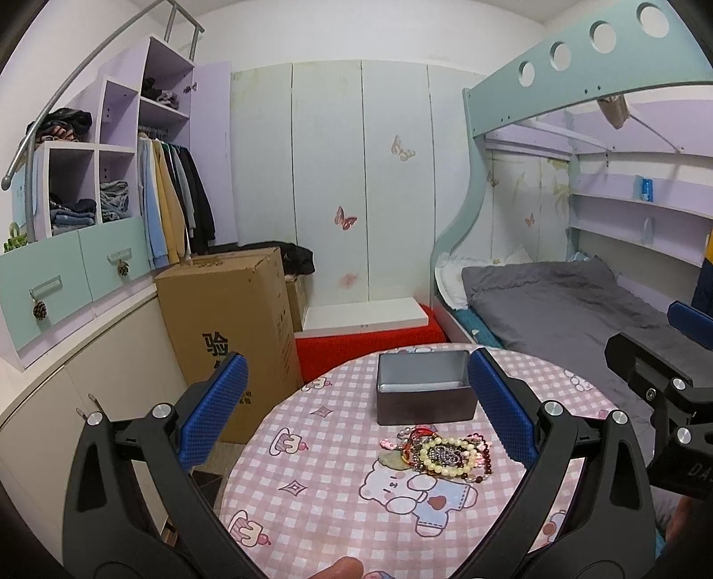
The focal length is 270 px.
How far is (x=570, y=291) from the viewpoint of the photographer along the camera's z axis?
3.613 ft

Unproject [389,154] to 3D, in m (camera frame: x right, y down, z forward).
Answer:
(0.172, -0.655, 1.405)

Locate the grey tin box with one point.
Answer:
(424, 388)

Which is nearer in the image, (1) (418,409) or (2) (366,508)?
(2) (366,508)

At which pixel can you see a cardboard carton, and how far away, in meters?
(227, 321), 0.850 meters

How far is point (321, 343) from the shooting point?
127.5cm

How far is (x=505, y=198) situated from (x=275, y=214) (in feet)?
4.531

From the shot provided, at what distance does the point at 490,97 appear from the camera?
1054 mm

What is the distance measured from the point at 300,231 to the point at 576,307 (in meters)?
1.465

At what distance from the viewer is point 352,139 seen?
53.92 inches

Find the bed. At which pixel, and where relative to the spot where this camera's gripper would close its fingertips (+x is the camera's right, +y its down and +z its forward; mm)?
(557,303), offset (924, 102, 900)

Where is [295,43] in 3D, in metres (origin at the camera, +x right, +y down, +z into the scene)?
(-0.373, -1.365, 1.176)

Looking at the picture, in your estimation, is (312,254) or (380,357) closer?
(380,357)

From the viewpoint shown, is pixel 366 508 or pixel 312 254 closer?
pixel 366 508

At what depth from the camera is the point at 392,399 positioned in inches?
13.00

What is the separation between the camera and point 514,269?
1318mm

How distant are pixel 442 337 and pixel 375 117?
4.022ft

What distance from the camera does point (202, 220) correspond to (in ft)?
4.014

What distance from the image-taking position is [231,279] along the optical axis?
2.639 feet

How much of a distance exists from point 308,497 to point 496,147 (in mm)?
1774
